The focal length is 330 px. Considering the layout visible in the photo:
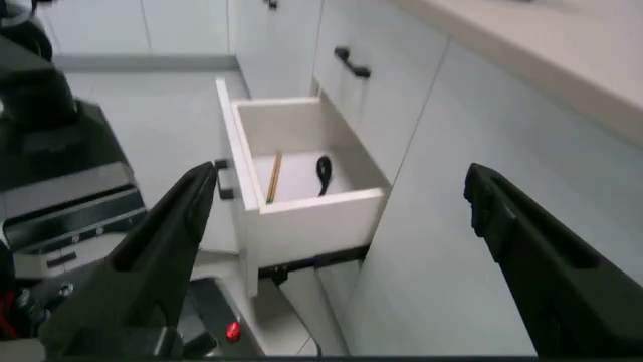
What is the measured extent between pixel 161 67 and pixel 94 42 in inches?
12.12

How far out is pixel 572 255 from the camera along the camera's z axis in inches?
3.17

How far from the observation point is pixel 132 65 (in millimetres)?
1736

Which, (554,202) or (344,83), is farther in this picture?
(344,83)

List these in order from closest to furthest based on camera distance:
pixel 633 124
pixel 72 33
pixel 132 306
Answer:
pixel 132 306 → pixel 633 124 → pixel 72 33

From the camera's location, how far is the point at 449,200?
36.9 cm

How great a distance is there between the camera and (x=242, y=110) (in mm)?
693

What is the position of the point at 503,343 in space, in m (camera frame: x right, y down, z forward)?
(0.179, 0.157, 0.316)

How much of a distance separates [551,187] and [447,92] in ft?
0.48

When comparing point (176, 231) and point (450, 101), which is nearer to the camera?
point (176, 231)

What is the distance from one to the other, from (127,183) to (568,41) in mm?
513

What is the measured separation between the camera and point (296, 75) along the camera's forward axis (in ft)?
2.92

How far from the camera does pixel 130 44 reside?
166.5 cm

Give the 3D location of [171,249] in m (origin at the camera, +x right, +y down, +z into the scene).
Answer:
(-0.039, 0.018, 0.086)

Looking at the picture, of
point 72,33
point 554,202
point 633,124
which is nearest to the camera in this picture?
point 633,124

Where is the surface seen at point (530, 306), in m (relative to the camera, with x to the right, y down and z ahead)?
(0.056, 0.033, 0.085)

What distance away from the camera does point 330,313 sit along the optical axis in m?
0.79

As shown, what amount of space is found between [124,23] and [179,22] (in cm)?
25.5

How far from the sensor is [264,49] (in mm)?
1271

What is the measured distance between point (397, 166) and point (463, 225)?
0.14 meters

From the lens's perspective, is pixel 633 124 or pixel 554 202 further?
pixel 554 202

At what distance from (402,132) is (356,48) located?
0.611 feet

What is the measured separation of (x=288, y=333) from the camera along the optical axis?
2.126 feet
